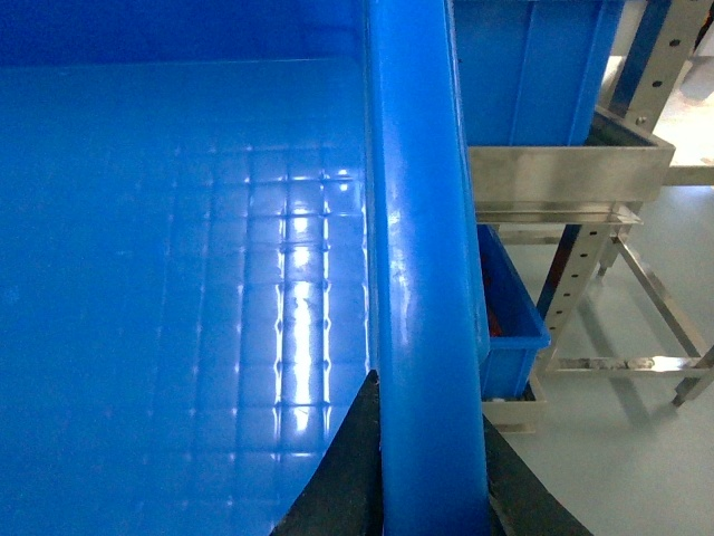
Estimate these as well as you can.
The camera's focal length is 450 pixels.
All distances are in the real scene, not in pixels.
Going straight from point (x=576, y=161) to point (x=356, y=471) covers five hundred seventy-six millimetres.
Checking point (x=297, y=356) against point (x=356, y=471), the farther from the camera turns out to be point (x=297, y=356).
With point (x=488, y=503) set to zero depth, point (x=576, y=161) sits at four hundred eighty-five millimetres.
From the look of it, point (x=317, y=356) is two hundred twenty-two millimetres from the camera.
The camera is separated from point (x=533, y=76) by four hundred seventy-nine millimetres.
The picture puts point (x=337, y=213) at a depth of two hundred forty-five millimetres.
